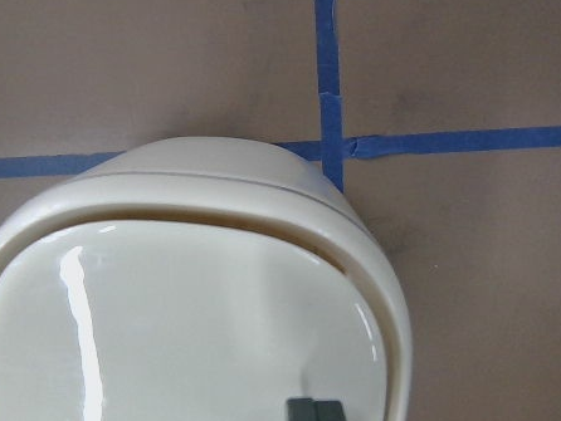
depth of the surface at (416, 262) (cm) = 29.5
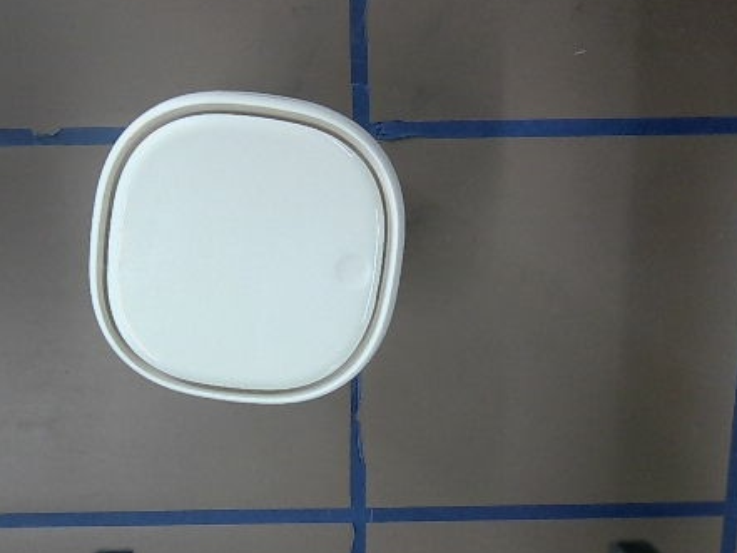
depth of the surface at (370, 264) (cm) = 32.0
